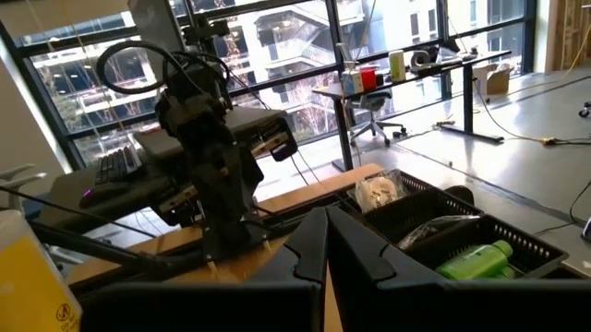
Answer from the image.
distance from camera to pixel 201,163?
336 millimetres
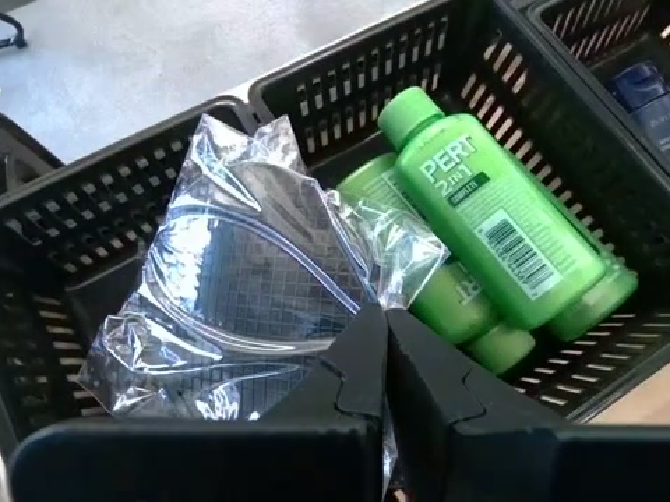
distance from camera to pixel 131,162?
164 millimetres
